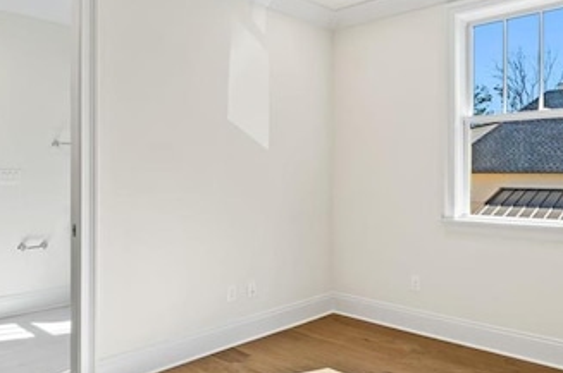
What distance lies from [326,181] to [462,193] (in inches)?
49.8

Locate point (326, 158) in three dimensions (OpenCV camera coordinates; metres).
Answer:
(0.44, -0.26, 4.39)

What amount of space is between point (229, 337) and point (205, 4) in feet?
7.92

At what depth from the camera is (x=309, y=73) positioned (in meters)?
4.18

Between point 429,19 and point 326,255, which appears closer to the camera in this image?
point 429,19

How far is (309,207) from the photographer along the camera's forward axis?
4.25 metres

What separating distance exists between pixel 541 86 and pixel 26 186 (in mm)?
4479

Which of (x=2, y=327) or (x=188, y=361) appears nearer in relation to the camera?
(x=188, y=361)

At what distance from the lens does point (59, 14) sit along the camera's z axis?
15.3 ft

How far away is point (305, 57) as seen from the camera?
415 centimetres

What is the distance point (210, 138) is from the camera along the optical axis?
3517 mm

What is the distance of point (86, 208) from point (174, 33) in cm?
127

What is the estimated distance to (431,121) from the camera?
3.67 m

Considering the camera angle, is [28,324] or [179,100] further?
[28,324]

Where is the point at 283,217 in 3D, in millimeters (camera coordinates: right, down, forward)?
(42, 252, 4046)

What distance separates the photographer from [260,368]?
3.24 m

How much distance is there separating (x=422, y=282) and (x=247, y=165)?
167cm

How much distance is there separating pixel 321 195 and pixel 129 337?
6.45 feet

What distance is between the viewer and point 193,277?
136 inches

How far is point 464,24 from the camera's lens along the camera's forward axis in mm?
3542

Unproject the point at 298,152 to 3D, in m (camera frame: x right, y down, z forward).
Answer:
(0.17, -0.30, 4.14)
